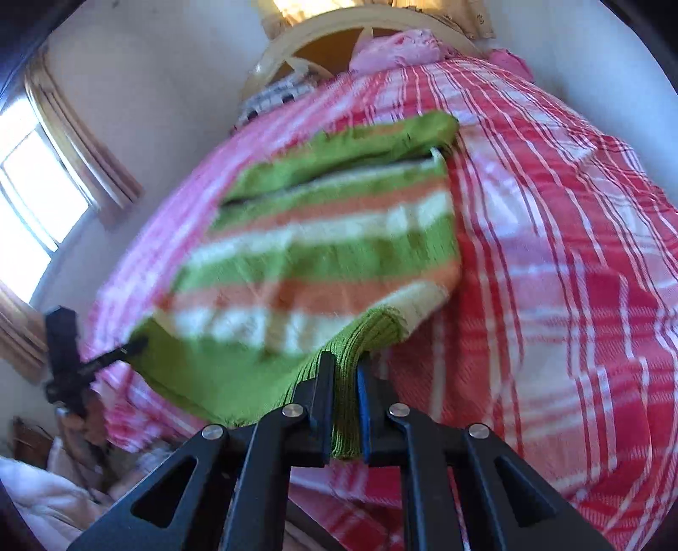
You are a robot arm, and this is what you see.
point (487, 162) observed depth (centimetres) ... 24.8
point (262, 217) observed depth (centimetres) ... 36.5
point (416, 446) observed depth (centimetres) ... 5.9
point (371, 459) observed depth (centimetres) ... 6.3
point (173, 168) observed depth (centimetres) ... 164.5
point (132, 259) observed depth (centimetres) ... 70.3
